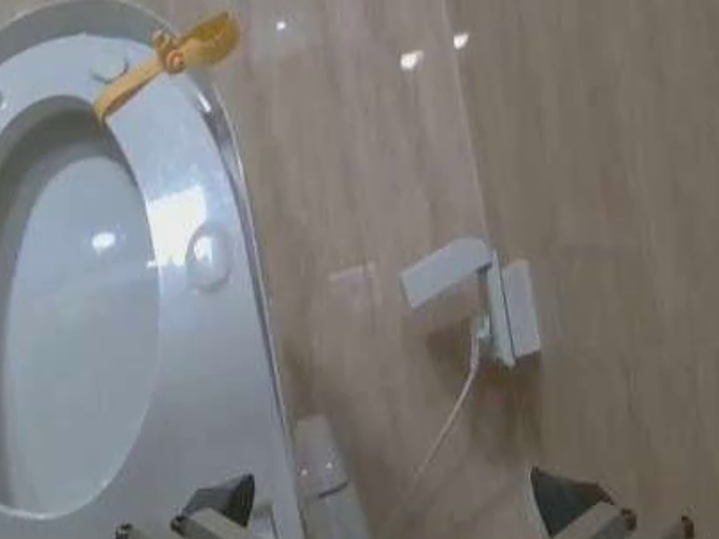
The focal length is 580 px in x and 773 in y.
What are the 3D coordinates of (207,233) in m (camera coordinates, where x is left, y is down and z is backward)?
(0.125, -0.021, -0.477)

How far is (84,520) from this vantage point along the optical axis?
42.4cm

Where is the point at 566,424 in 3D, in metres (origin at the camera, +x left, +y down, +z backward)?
(-0.232, 0.131, -0.641)

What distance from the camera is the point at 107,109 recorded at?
21.43 inches

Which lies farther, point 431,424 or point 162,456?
point 431,424

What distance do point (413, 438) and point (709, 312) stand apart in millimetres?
478

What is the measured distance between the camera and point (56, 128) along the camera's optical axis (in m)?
0.570

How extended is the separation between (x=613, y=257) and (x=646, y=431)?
4.50 inches

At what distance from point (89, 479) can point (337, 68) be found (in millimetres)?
576

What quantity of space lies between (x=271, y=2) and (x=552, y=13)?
474mm

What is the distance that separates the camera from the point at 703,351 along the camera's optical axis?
1.280ft

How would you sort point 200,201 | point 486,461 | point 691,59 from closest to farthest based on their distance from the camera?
1. point 691,59
2. point 200,201
3. point 486,461

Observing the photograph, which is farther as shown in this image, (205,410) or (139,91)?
(139,91)

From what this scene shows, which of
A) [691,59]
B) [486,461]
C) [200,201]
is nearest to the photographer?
[691,59]

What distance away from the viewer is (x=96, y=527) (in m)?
0.427

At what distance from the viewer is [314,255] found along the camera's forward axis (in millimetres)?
838

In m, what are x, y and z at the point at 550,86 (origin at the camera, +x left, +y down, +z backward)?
(-0.188, -0.135, -0.578)

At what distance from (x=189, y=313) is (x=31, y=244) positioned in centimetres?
18.8

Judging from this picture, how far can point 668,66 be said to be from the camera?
39.3 cm

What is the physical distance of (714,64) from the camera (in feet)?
1.144

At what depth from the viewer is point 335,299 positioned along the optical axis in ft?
2.724

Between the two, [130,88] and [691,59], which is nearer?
[691,59]

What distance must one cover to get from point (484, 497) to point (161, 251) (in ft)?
1.705
